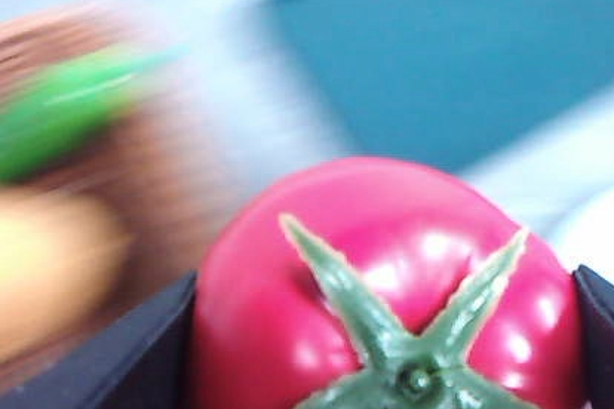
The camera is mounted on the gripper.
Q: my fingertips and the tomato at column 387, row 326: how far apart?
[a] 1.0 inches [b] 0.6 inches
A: [a] 1.0 inches
